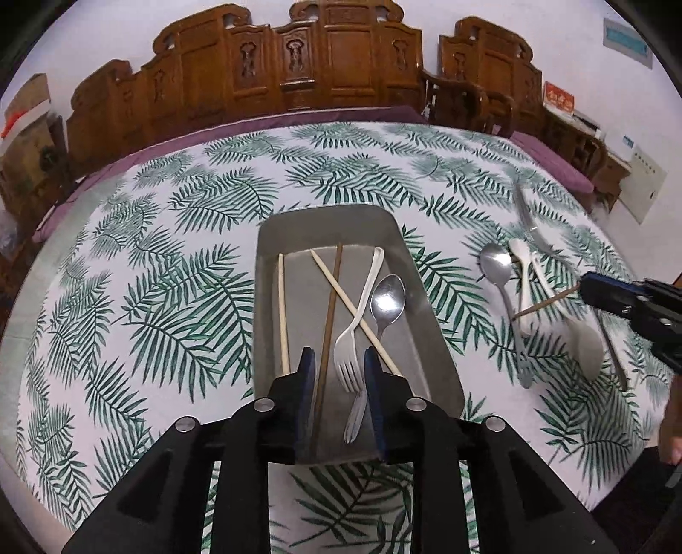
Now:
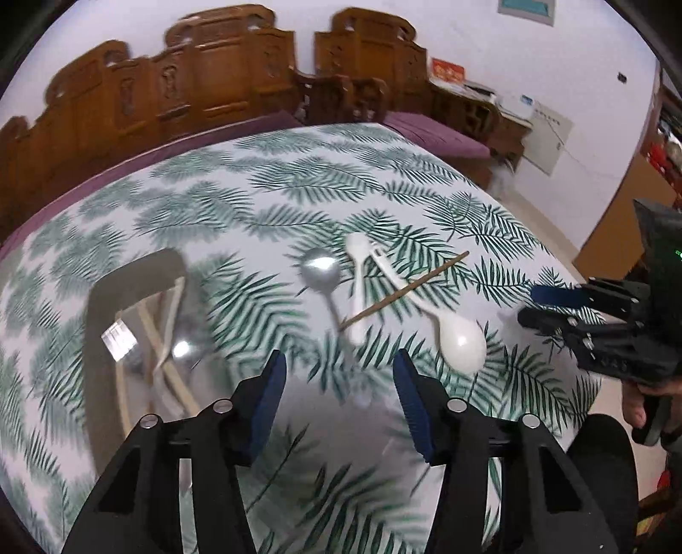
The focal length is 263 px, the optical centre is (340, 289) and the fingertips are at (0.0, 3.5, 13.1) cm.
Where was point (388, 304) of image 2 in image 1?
[543, 307]
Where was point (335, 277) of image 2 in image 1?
[509, 273]
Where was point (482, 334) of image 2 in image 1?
[602, 349]
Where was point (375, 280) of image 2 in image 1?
[533, 284]
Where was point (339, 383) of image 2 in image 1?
[510, 365]
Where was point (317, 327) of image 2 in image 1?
[495, 312]
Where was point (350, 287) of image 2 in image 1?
[516, 285]
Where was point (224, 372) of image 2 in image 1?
[418, 336]
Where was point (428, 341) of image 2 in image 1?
[567, 345]
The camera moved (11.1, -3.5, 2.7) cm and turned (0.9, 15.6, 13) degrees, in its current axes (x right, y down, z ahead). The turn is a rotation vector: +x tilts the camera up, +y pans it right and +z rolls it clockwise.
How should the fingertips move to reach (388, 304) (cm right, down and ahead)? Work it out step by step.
Match in image 1: (543, 307)
Lens distortion: too large to triangulate
Depth: about 25.8 cm
Right of the camera = (x - centre x) * depth / focal length = (388 - 340) * 25.8 / 263 = 4.7 cm
Down from the camera = (y - centre y) * depth / focal length = (304 - 289) * 25.8 / 263 = 1.5 cm
Offset = (right, down, depth) - fingertips = (4.7, 1.5, 25.8) - (0.0, 3.5, 13.1) = (4.7, -2.0, 12.7) cm
Would the fingertips close on that exact spot? no
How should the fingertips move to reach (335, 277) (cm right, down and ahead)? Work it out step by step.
Match in image 1: (509, 273)
Lens distortion: too large to triangulate
Depth: about 26.4 cm
Right of the camera = (x - centre x) * depth / focal length = (335 - 340) * 26.4 / 263 = -0.5 cm
Down from the camera = (y - centre y) * depth / focal length = (277 - 289) * 26.4 / 263 = -1.2 cm
Offset = (right, down, depth) - fingertips = (-0.5, -1.2, 26.4) - (0.0, 3.5, 13.1) = (-0.5, -4.7, 13.3) cm
Would the fingertips close on that exact spot? no
